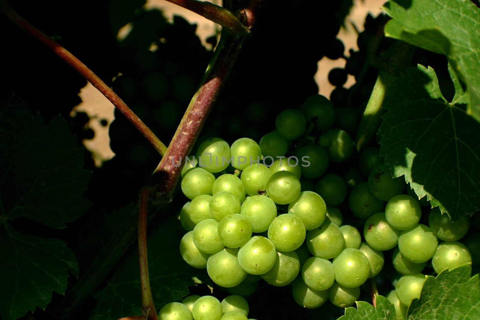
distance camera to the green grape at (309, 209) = 10 in
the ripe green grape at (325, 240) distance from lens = 10 in
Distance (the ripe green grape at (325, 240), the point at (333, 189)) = 1 in
